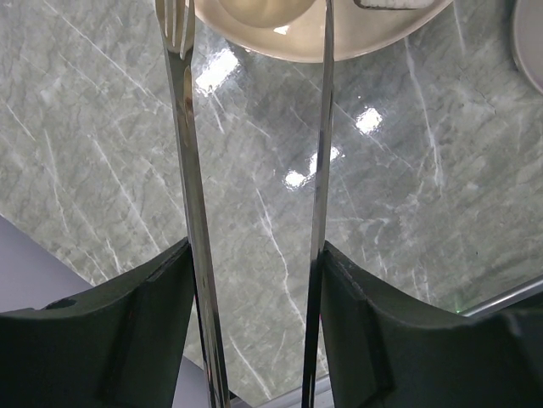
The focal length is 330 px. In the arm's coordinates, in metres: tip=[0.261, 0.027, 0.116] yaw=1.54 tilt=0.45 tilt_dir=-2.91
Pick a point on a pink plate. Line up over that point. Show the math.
Pink plate: pixel (340, 38)
Going straight down, the gripper lands at: (282, 166)
Error right in the image ≈ 0.034 m
Error up in the image ≈ 0.086 m
Image right, in the arm's axes = (cos(yaw), sin(yaw)) = (cos(1.54), sin(1.54)) = (0.031, 1.000)
Image up, in the arm's axes = (-sin(yaw), cos(yaw)) = (-1.000, 0.031)
Move = error right × image right + error up × image up = 0.034 × (0.031, 1.000) + 0.086 × (-1.000, 0.031) = (-0.085, 0.037) m
Goal = tip + move = (0.261, 0.027) + (-0.085, 0.037) = (0.176, 0.064) m
Distance to move = √((-0.085)² + 0.037²) = 0.093 m
Lined up before the move (within 0.02 m)? 0.093 ≥ 0.02, so no
